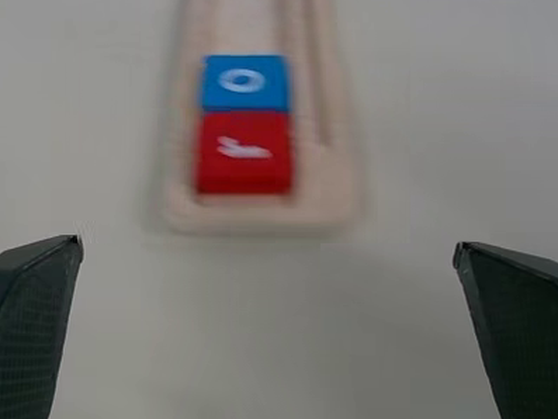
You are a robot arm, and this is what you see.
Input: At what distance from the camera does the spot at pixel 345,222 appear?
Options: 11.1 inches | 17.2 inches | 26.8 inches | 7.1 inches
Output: 7.1 inches
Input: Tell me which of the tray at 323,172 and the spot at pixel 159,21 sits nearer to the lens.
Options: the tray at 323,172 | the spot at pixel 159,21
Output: the tray at 323,172
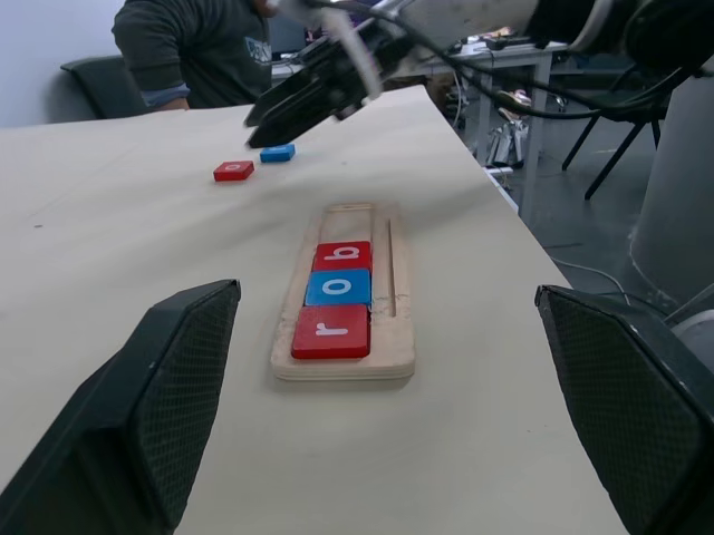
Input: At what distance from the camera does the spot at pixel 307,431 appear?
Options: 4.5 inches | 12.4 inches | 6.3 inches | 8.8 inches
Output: 6.3 inches
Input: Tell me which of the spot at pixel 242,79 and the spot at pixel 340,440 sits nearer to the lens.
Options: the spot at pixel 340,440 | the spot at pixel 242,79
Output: the spot at pixel 340,440
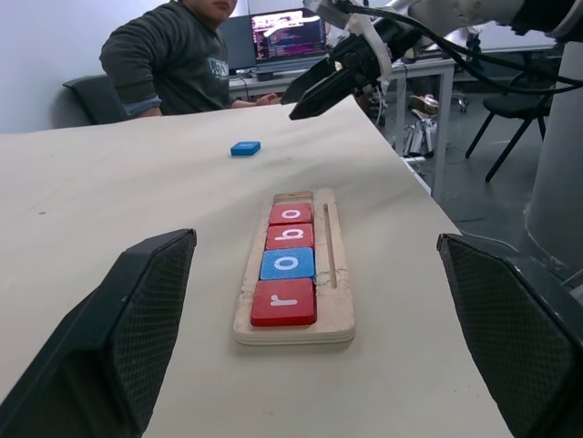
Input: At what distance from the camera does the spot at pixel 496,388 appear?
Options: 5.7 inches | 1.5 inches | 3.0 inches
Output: 3.0 inches
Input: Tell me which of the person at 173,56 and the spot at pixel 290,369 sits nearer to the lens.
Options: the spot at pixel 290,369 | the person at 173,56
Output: the spot at pixel 290,369
